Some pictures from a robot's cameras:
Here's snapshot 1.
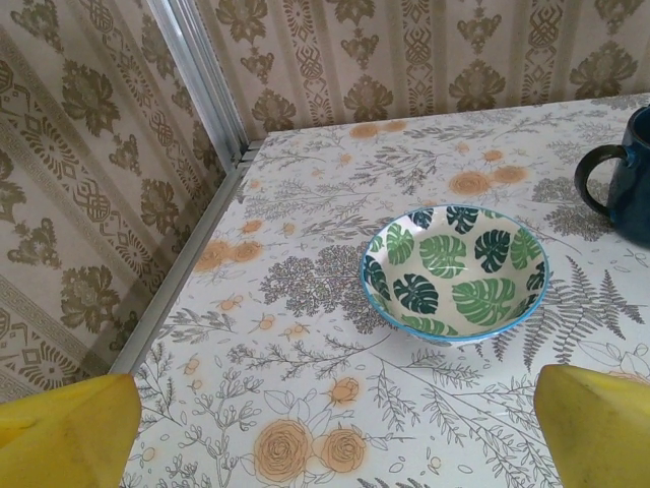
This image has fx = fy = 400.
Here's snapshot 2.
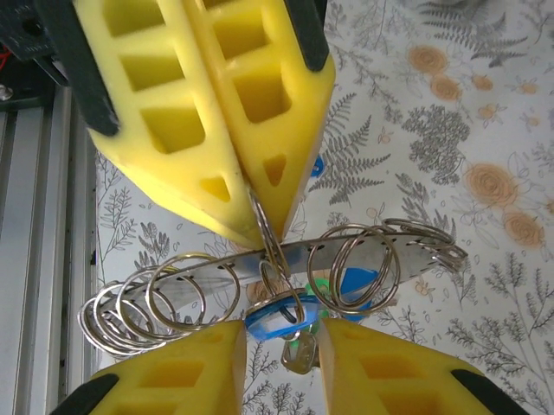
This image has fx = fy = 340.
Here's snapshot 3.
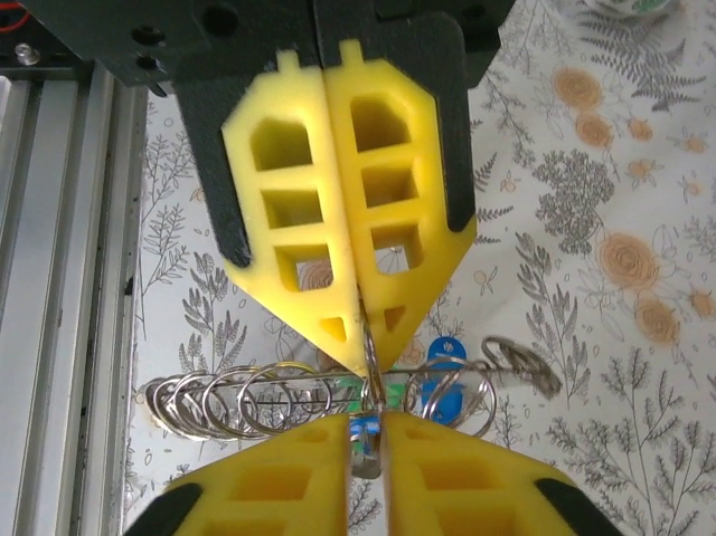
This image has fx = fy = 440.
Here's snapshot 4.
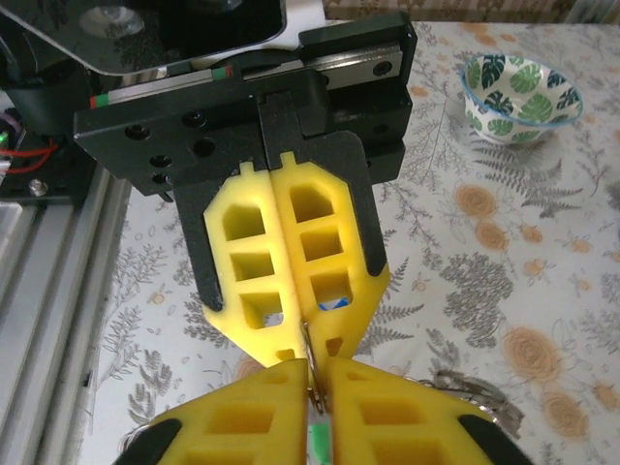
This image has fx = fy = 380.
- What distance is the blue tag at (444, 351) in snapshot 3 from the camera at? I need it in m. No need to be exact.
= 0.25
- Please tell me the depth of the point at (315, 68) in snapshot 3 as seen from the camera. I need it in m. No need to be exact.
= 0.08
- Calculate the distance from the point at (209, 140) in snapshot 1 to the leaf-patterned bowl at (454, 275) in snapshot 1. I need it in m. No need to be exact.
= 0.43
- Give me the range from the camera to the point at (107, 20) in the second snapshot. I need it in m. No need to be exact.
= 0.06
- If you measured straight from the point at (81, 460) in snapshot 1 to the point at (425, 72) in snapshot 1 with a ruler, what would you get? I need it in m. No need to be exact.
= 0.53
